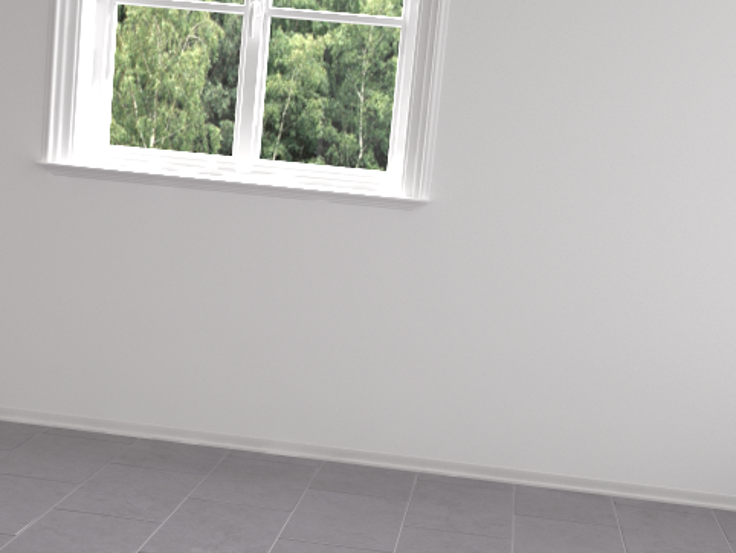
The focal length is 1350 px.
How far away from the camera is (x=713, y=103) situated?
13.4 ft

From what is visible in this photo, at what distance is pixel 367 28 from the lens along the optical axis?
14.4 feet

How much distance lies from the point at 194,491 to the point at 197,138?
1.25 meters

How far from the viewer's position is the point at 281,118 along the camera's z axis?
175 inches

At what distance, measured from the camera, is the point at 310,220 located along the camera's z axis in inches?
167

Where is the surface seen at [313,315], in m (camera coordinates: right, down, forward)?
(-0.17, 0.12, 4.28)

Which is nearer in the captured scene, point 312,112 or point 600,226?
point 600,226

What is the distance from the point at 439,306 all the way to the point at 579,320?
0.43 metres

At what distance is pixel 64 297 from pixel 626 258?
178 cm

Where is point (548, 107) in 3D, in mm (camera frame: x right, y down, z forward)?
(544, -507, 4133)

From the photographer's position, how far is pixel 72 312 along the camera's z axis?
14.3ft

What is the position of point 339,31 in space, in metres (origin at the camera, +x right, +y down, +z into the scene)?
(-0.09, -0.78, 4.39)

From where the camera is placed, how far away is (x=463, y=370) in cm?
424

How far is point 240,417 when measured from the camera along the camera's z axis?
171 inches

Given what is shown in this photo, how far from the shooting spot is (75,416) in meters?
4.39

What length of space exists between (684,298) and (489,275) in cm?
59

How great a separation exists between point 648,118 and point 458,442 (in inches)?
45.2

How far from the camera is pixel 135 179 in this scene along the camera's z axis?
4.27 m

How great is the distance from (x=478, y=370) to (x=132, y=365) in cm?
112
